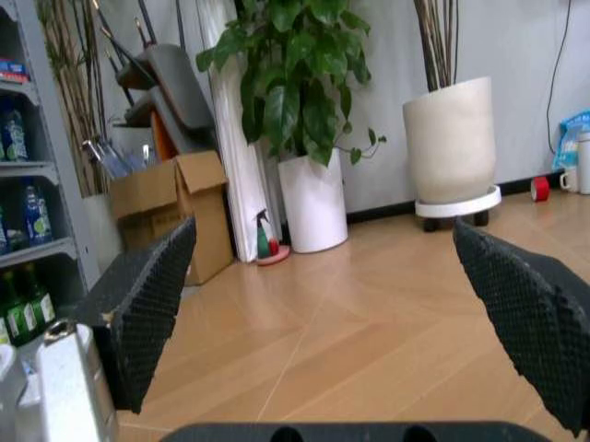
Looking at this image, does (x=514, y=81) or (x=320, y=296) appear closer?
(x=320, y=296)

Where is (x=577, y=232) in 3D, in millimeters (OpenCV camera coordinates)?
(1053, 25, 1086)

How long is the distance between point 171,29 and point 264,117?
1275mm

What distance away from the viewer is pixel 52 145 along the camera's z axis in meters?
1.114

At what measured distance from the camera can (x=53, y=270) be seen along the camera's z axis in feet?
4.160

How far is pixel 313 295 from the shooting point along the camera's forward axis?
118.8 cm

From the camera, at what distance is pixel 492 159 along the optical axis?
1396 millimetres

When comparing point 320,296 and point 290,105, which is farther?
point 290,105

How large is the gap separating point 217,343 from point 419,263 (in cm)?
81.5

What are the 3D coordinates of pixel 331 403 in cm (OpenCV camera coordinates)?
(8.6, 29.4, 64.6)

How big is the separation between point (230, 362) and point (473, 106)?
1303 mm

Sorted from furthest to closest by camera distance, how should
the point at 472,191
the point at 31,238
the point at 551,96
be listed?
the point at 551,96 → the point at 472,191 → the point at 31,238

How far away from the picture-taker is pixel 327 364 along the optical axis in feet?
2.538

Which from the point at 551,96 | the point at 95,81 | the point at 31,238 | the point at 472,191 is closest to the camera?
the point at 31,238

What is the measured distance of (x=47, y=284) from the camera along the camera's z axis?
1.302 metres

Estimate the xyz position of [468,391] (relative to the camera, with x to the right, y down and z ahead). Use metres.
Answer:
(0.348, 0.248, 0.580)

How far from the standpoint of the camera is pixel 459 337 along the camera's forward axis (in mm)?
733

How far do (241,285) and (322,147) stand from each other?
2.234ft

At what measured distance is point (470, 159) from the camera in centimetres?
136.5

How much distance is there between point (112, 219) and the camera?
2.026 metres

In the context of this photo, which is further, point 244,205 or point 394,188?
point 394,188

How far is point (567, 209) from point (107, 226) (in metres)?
2.585

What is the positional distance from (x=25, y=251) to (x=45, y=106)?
407 millimetres
